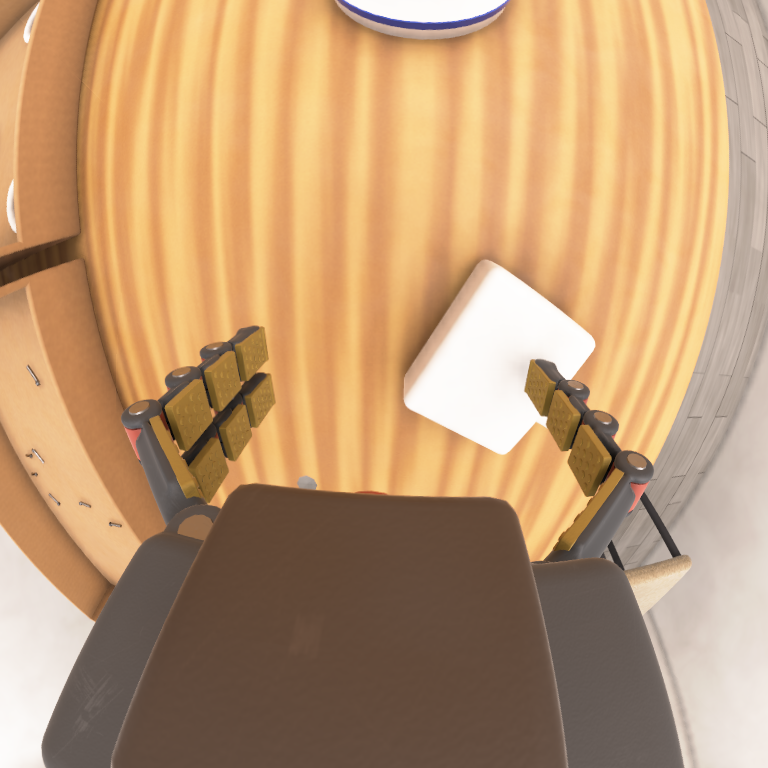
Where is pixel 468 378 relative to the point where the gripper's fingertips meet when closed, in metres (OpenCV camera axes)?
(0.039, 0.004, 0.014)

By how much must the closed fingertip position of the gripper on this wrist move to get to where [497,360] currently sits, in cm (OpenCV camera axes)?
(5.4, -0.5, 0.8)

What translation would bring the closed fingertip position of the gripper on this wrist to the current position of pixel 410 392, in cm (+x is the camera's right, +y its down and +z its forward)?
(0.8, 1.2, 2.3)

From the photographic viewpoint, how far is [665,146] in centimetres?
13.2

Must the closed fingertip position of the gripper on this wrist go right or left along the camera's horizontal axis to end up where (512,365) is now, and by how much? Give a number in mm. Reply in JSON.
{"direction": "right", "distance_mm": 63}

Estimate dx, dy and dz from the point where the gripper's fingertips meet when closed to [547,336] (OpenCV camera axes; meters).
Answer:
(0.081, -0.018, -0.001)

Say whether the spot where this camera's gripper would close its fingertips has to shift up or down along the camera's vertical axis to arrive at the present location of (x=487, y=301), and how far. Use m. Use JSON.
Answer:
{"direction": "up", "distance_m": 0.034}

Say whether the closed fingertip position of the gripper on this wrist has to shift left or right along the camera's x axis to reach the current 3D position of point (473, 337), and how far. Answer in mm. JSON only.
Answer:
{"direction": "right", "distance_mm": 39}

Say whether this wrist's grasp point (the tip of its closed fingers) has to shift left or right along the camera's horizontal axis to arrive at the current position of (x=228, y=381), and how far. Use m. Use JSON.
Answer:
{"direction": "left", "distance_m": 0.070}

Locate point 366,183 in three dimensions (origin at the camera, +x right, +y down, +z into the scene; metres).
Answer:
(-0.010, -0.114, 0.171)

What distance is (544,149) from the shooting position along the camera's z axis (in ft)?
0.495

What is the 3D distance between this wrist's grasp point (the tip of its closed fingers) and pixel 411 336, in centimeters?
5.1

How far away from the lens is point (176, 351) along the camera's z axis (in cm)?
22.9

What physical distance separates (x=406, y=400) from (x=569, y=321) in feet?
0.336

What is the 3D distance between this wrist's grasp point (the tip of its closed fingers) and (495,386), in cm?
5.8

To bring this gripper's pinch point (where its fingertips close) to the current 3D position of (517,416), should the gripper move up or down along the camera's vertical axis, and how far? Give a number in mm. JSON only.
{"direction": "down", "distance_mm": 27}

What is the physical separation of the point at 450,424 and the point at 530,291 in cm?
8.8

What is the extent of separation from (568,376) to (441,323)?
0.081 meters

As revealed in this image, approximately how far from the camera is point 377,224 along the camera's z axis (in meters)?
0.182

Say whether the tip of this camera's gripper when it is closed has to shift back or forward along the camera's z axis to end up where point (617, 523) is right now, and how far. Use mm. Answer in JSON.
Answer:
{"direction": "back", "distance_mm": 95}
